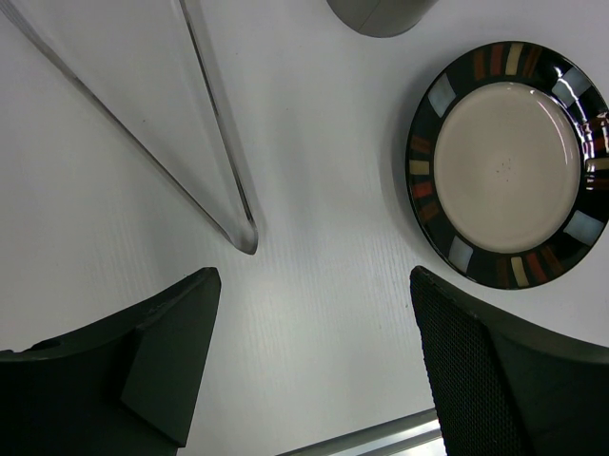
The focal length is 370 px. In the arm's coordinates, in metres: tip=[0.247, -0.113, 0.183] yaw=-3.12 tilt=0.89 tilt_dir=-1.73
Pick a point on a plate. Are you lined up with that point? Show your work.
Plate: at (508, 156)
Spot straight below the gripper: (271, 251)
Offset right in the image ≈ 0.222 m
Offset up in the image ≈ 0.087 m
Image right, in the arm's axes = (cos(yaw), sin(yaw)) = (cos(-3.12), sin(-3.12)) = (-1.000, -0.022)
Image up, in the arm's axes = (-sin(yaw), cos(yaw)) = (0.022, -1.000)
Move = offset right · image right + offset up · image up = 0.222 · (-1.000, -0.022) + 0.087 · (0.022, -1.000) = (-0.220, -0.092) m
New position = tip + move = (0.247, -0.113) + (-0.220, -0.092) = (0.027, -0.205) m
Distance to move = √((-0.220)² + (-0.092)²) = 0.238 m
Lined up (within 0.02 m)? 0.238 ≥ 0.02, so no
